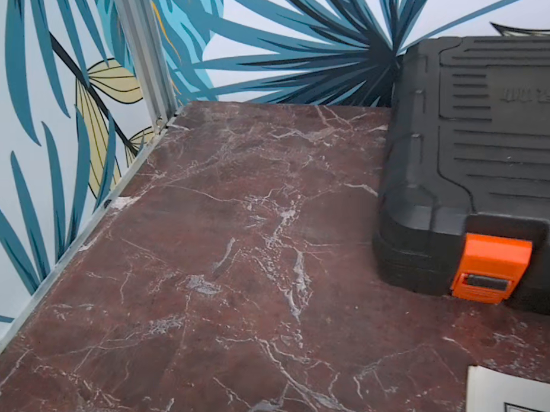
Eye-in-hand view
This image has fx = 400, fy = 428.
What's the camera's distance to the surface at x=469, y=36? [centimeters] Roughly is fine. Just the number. 44
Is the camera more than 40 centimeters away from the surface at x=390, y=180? Nope.
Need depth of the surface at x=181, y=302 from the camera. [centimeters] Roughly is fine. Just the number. 33
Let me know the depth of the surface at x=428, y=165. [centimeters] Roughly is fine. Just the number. 30
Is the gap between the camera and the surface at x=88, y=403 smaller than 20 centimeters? Nope.
